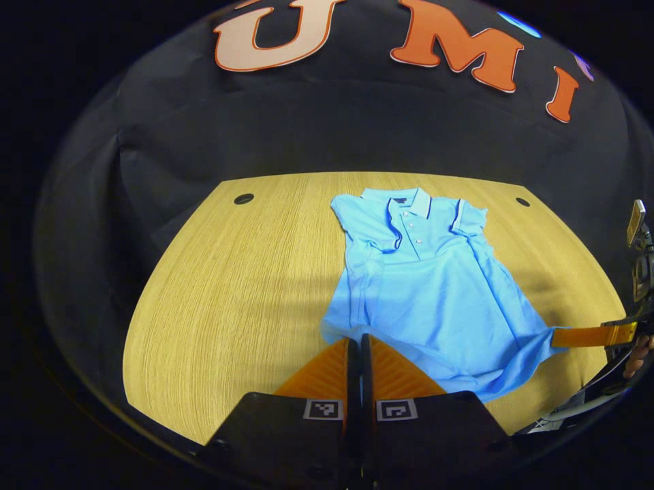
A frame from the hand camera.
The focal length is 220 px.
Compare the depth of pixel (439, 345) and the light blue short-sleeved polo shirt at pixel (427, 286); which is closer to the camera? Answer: pixel (439, 345)
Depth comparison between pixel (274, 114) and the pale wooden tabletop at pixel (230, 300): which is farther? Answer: pixel (274, 114)
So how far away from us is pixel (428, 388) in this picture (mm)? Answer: 71
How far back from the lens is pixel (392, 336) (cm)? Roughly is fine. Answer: 23
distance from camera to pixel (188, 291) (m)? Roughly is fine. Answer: 0.33
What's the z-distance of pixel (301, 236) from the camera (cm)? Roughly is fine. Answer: 42
